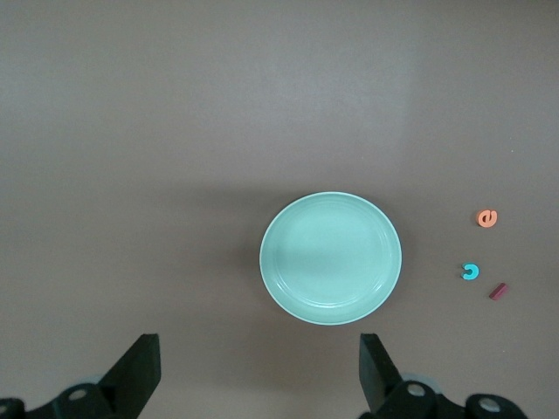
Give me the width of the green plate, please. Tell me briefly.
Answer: The span of the green plate from edge to edge is 19.6 cm.
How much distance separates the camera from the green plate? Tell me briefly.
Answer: The green plate has a depth from the camera of 49.2 cm.
